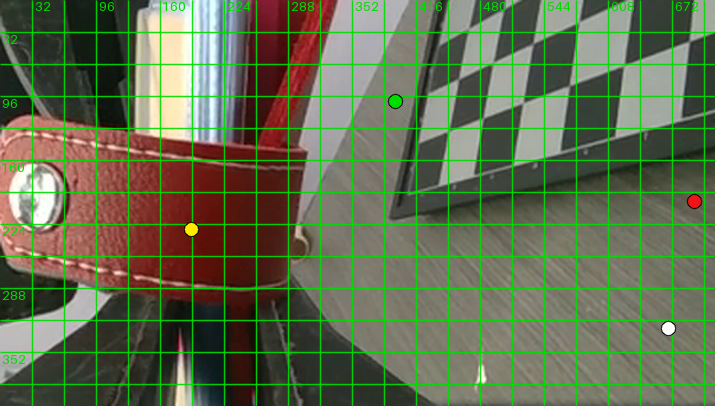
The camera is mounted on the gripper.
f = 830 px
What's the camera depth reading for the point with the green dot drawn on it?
roughly 64.6 cm
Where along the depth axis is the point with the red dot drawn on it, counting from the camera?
roughly 36.3 cm
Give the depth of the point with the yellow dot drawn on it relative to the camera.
roughly 10.9 cm
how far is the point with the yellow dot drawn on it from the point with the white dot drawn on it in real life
roughly 28.8 cm
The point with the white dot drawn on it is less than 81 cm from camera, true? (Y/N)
Y
